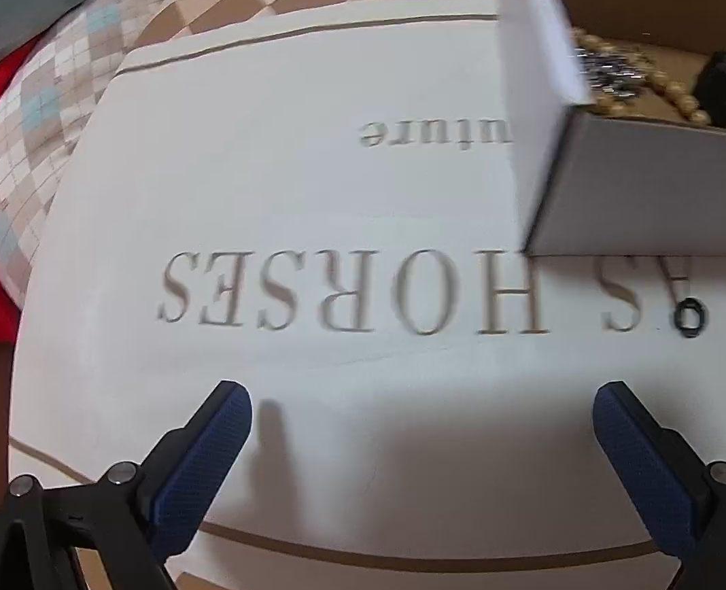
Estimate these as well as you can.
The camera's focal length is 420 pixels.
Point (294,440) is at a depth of 0.128 m.
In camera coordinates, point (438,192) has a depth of 0.142 m.
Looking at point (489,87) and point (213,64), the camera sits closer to point (489,87).
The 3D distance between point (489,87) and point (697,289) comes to 0.115 m.
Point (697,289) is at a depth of 0.111 m.
